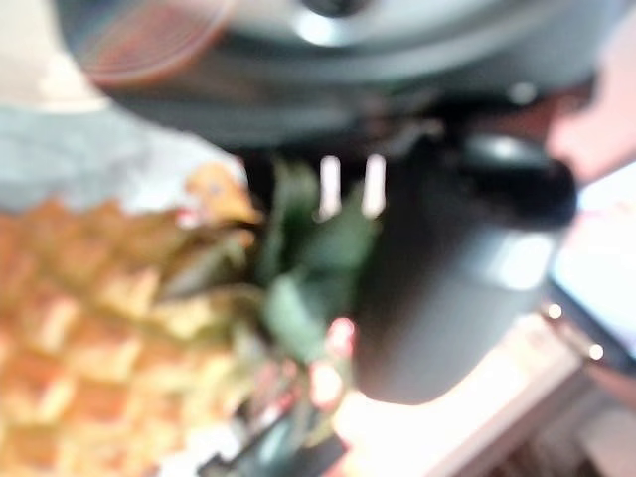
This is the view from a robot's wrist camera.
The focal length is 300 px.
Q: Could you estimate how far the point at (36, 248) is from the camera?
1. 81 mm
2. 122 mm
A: 1
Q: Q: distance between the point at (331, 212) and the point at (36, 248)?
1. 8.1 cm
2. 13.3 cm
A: 1
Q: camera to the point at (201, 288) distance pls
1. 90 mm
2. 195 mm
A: 1
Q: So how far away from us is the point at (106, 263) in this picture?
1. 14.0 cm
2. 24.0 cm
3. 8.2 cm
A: 3
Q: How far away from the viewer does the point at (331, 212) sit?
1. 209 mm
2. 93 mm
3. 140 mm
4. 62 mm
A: 2
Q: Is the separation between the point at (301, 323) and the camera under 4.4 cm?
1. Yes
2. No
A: 2
